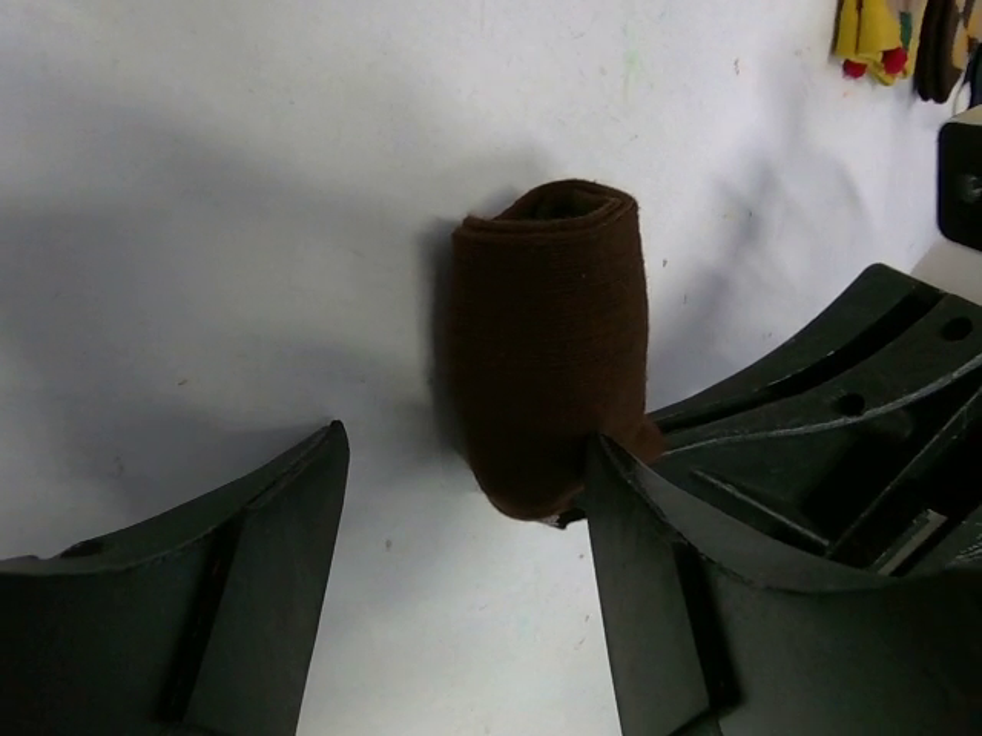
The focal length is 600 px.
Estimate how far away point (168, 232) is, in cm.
11.3
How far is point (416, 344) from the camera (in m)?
0.161
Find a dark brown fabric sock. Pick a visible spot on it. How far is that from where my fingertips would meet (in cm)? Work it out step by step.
Where the fingertips would meet: pixel (464, 443), depth ≈ 14.9 cm
Dark brown fabric sock: pixel (547, 321), depth ≈ 14.1 cm
Forward = object depth - fingertip depth = 14.1 - 14.9 = -0.8 cm
Right of the fingertips ≈ 2.0 cm
Down from the fingertips ≈ -3.0 cm
Straight-line distance = √(forward² + right² + down²) = √((-0.8)² + 2.0² + (-3.0)²) = 3.7 cm
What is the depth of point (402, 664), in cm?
20.0
